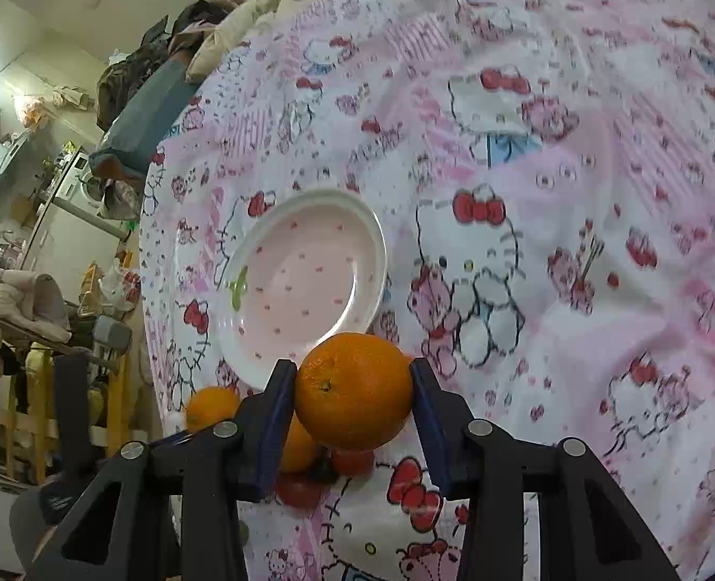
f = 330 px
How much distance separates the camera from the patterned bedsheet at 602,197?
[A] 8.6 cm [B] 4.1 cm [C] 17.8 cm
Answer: [C]
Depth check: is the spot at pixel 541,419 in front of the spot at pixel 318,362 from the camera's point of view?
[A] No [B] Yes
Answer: [A]
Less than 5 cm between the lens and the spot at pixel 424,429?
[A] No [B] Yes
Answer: [A]
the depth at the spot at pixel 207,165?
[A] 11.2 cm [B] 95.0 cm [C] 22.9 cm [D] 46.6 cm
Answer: [D]
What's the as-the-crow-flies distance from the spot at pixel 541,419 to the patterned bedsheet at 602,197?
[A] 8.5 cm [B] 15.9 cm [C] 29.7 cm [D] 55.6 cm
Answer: [B]
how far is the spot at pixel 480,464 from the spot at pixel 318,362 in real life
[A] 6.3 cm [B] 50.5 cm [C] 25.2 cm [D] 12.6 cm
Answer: [A]
